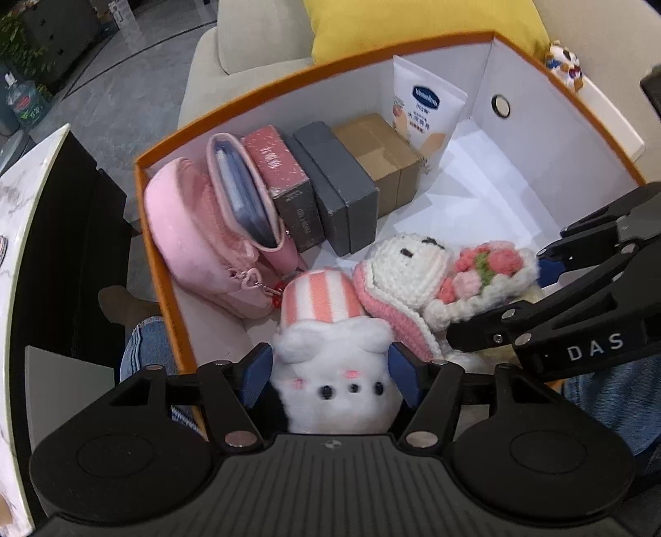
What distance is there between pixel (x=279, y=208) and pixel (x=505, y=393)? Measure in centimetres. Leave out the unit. 15.0
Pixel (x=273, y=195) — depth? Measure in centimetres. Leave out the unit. 16.7
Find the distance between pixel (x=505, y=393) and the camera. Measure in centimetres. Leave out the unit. 7.2
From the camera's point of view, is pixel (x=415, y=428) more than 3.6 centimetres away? Yes.
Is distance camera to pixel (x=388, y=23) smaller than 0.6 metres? Yes.
